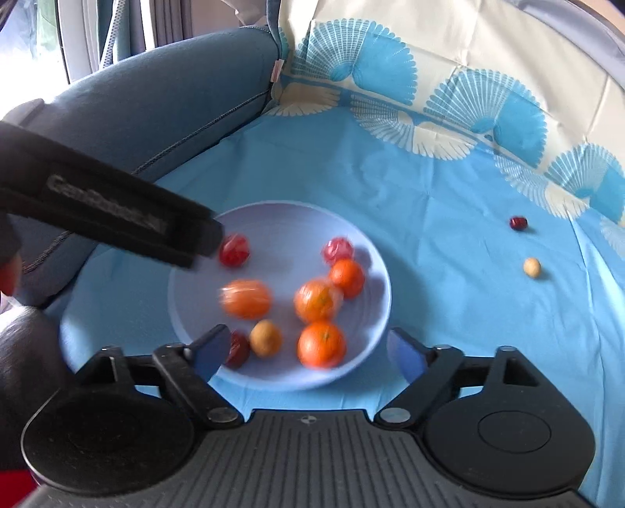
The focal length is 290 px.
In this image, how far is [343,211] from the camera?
0.355 m

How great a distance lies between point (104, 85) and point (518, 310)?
57.7 centimetres

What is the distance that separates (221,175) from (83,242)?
0.204m

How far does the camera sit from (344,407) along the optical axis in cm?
21.0

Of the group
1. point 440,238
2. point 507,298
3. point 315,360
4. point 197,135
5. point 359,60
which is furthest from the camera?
point 359,60

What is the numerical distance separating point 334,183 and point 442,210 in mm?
156

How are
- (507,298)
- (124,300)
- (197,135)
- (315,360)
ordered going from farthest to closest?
(197,135) > (507,298) > (124,300) > (315,360)

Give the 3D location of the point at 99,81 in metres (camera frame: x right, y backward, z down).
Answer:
(-0.272, -0.247, -0.232)

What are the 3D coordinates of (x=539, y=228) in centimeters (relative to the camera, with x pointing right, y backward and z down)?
(37.9, -37.5, -5.4)

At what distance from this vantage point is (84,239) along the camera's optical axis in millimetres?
255

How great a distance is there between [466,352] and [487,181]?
0.337 metres

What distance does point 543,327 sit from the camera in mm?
264

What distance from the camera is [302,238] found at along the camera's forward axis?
30.7 centimetres

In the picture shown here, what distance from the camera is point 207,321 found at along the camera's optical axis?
9.37 inches

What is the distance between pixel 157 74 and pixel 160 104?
53 mm

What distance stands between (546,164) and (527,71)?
202mm

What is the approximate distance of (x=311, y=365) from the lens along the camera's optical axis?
0.700 feet

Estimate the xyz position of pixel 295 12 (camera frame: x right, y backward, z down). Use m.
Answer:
(-0.032, -0.454, -0.531)

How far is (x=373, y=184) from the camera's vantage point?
396 mm

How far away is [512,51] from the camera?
34.7 centimetres

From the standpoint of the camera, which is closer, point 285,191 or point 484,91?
point 285,191

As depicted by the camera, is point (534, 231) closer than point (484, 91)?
Yes
